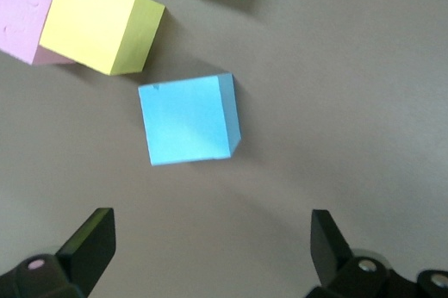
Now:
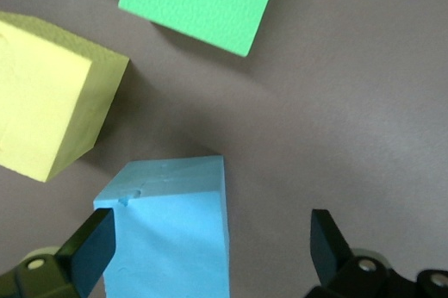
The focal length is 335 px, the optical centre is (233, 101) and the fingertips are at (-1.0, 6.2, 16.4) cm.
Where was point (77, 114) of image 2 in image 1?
[128, 33]
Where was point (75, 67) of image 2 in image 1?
out of view
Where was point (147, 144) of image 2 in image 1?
[179, 68]
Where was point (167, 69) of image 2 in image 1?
[192, 13]
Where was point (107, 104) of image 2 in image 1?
[150, 37]
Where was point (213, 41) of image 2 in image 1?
out of view
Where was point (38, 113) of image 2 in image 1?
[105, 30]
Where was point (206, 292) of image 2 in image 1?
[214, 150]
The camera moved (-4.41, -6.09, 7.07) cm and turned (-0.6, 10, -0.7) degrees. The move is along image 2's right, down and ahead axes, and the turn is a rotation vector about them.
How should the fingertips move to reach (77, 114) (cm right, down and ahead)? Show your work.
Same point in image 1: (128, 33)
Lens distortion: small
Corrected for the turn = (128, 33) rotated by (0.6, -10, 0.7) degrees = (60, 22)
Parallax in y = 22 - 114 = -92 px
Pixels from centre = 22 - 101 = -79 px
Depth = (focal length * move down - pixels from centre * move ahead) / parallax = (335 * (-6.09) - (-79) * 7.07) / (-92) = (-2040.15 - (-558.53)) / (-92) = -1481.62 / (-92) = 16.1 cm
Right of the camera = (x - centre x) * depth / focal length = (77 - 233) * 16.1 / 335 = -7.5 cm
Down from the camera = (y - centre y) * depth / focal length = (114 - 101) * 16.1 / 335 = 0.6 cm
From the fingertips = (right, down, depth) - fingertips = (-7.5, 0.6, 16.1) - (-1.0, 6.2, 16.4) = (-6.5, -5.6, -0.3) cm
Between the fingers? no
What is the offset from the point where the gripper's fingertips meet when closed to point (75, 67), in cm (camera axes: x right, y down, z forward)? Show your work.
Same point in image 1: out of view, so can't triangulate
Estimated depth: about 14.7 cm
Right of the camera = (x - centre x) * depth / focal length = (75 - 233) * 14.7 / 335 = -6.9 cm
Down from the camera = (y - centre y) * depth / focal length = (67 - 101) * 14.7 / 335 = -1.5 cm
From the fingertips = (right, down, depth) - fingertips = (-6.9, -1.5, 14.7) - (-1.0, 6.2, 16.4) = (-5.9, -7.7, -1.7) cm
Between the fingers? no
